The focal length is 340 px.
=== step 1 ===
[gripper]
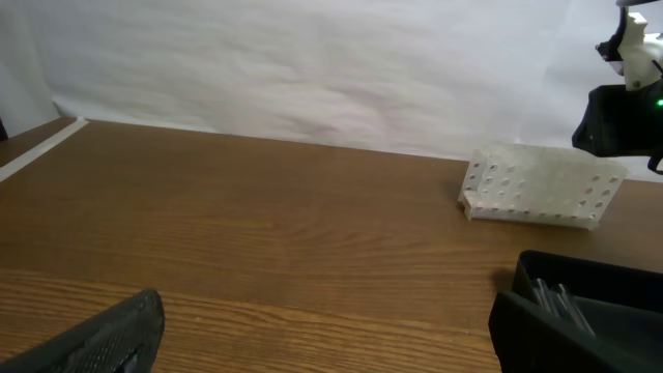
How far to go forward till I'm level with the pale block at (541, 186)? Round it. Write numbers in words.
thirty-four centimetres
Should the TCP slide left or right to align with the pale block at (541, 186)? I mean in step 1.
right
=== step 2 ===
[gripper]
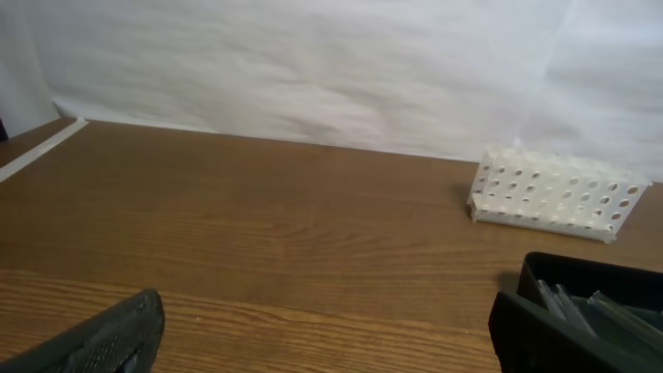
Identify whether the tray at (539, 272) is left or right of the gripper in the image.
right
